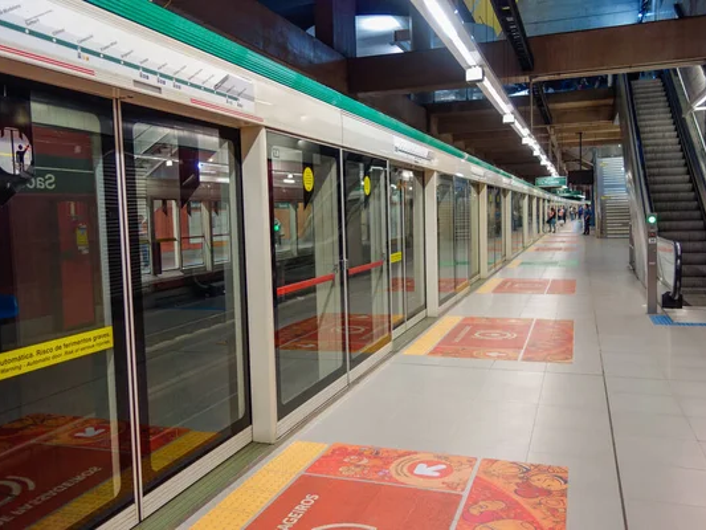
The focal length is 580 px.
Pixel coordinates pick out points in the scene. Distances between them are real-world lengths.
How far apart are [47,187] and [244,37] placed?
14.9 ft

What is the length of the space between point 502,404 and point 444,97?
53.9 ft

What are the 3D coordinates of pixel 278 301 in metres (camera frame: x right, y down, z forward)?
(-0.48, 0.24, 3.76)

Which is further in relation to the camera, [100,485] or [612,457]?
[612,457]

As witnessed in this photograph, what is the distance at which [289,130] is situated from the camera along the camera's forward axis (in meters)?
3.64

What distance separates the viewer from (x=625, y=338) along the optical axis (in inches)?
236

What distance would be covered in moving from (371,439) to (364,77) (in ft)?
24.0

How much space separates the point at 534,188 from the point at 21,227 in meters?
20.7

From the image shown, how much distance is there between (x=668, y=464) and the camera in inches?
121

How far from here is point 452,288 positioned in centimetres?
882

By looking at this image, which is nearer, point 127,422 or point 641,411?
point 127,422

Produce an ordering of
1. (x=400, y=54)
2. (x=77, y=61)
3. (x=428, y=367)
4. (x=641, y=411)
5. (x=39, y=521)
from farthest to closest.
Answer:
(x=400, y=54)
(x=428, y=367)
(x=641, y=411)
(x=39, y=521)
(x=77, y=61)

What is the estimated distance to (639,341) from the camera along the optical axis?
5.86 metres

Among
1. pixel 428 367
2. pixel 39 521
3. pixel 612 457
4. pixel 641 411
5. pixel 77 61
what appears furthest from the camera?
pixel 428 367

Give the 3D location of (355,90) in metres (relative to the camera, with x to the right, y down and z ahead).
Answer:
(0.05, -2.91, 9.72)

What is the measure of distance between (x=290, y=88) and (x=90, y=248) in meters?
1.73

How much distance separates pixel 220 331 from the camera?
22.8ft

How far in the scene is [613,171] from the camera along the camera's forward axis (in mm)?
26051

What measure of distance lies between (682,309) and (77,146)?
735cm

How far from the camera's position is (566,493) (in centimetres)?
279

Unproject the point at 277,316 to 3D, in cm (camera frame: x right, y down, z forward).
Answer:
(-48, 32, 369)

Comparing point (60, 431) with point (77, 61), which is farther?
point (60, 431)

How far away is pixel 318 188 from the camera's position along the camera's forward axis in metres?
4.40
